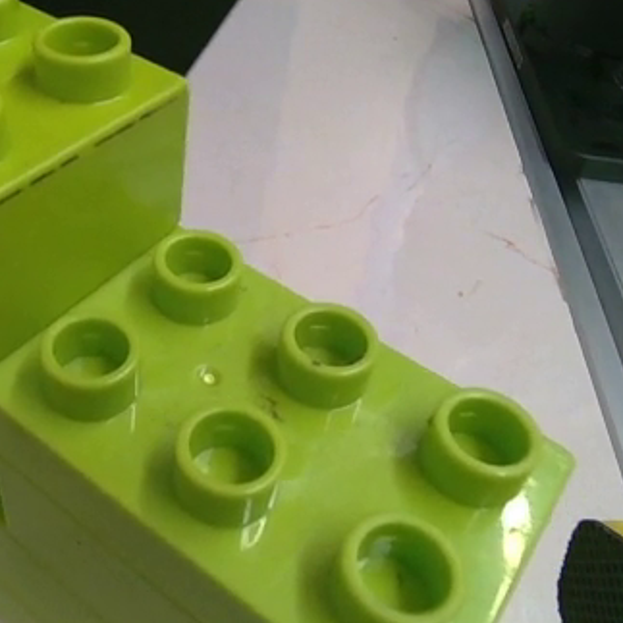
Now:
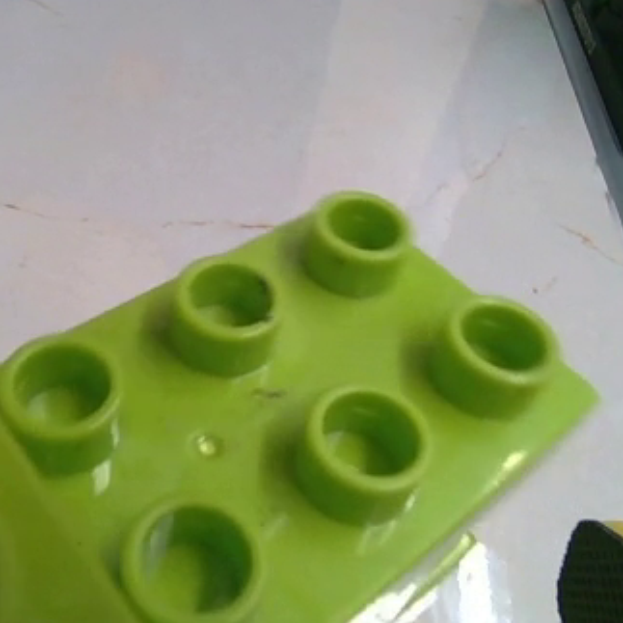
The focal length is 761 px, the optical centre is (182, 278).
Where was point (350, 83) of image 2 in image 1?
[288, 104]
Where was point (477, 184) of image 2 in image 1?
[408, 195]
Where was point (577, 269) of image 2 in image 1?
[501, 272]
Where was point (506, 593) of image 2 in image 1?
hidden
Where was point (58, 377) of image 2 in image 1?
moved
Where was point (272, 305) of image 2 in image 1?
moved
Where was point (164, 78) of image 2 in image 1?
hidden
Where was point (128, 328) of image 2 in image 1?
moved
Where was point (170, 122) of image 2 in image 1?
hidden
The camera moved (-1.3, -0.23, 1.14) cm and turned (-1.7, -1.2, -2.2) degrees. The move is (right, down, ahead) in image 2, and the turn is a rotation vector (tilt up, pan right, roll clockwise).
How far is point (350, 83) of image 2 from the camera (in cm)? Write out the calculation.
Match in image 1: (288, 104)
Lens distortion: small
Corrected for the turn = (288, 104) rotated by (1.7, 1.2, 2.2) degrees = (312, 84)
Disparity in x = 312 − 350 = -38 px
Pixels from centre = 312 − 182 = 130 px
Depth = (focal length × move right − pixels from centre × move ahead) ÷ disparity = (761 × (-1.3) − 130 × 1.14) ÷ (-38) = (-989.3 − 148.2) ÷ (-38) = -1137.5 ÷ (-38) = 29.9 cm
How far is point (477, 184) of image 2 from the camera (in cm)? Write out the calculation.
Match in image 1: (408, 195)
Lens distortion: small
Corrected for the turn = (408, 195) rotated by (1.7, 1.2, 2.2) degrees = (430, 181)
Disparity in x = 430 − 477 = -47 px
Pixels from centre = 430 − 182 = 248 px
Depth = (focal length × move right − pixels from centre × move ahead) ÷ disparity = (761 × (-1.3) − 248 × 1.14) ÷ (-47) = (-989.3 − 282.72) ÷ (-47) = -1272.02 ÷ (-47) = 27.1 cm
